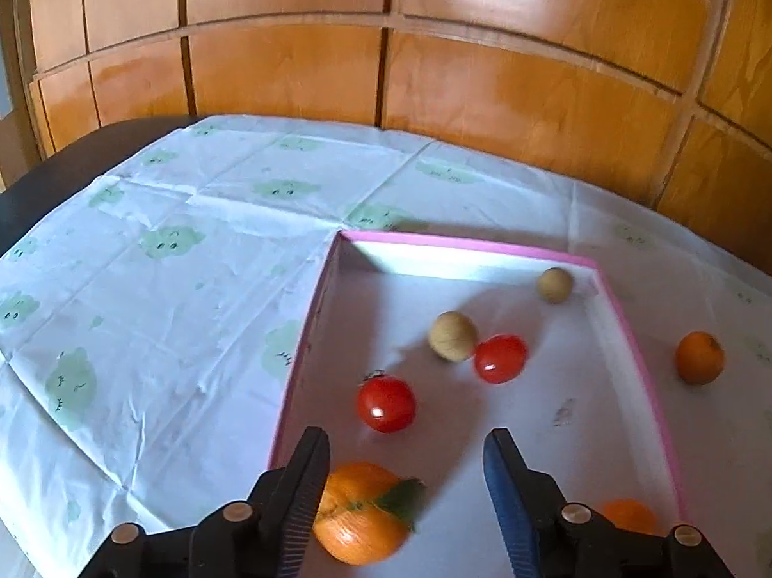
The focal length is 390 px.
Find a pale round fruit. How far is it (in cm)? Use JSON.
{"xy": [452, 335], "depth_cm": 20.9}
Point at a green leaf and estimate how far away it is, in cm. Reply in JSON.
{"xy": [406, 500], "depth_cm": 13.5}
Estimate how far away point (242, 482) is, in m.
0.166
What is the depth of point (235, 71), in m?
0.483
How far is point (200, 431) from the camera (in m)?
0.180
